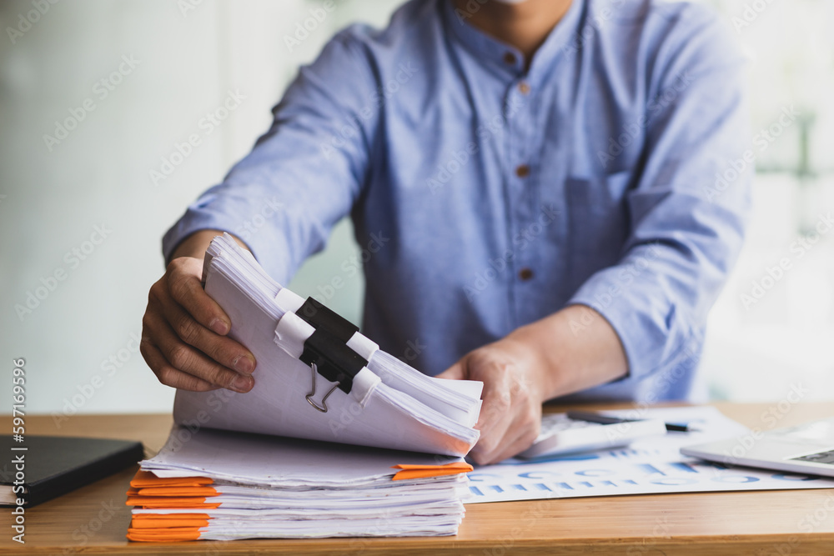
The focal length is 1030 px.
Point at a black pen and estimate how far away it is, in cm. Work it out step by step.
Location: (617, 419)
Edge pixels: (567, 414), (697, 431)
Apparent size = sqrt((697 - 567)^2 + (431 - 414)^2) = 131 px
Real size: about 12.7 cm
Distance from the camera = focal length * real size / apparent size = 1030 * 12.7 / 131 = 99.9 cm
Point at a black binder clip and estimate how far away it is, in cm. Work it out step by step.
Location: (329, 350)
Edge pixels: (320, 303), (326, 412)
Apparent size = sqrt((326 - 320)^2 + (412 - 303)^2) = 109 px
Real size: about 7.1 cm
Distance from the camera = focal length * real size / apparent size = 1030 * 7.1 / 109 = 67.1 cm
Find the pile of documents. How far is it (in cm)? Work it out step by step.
Location: (323, 424)
Edge pixels: (175, 424), (475, 439)
Apparent size = sqrt((475 - 175)^2 + (439 - 424)^2) = 300 px
Real size: about 20.1 cm
Distance from the camera = focal length * real size / apparent size = 1030 * 20.1 / 300 = 69.0 cm
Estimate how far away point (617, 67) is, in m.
1.320
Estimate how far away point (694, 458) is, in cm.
86.5
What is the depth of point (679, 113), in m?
1.228
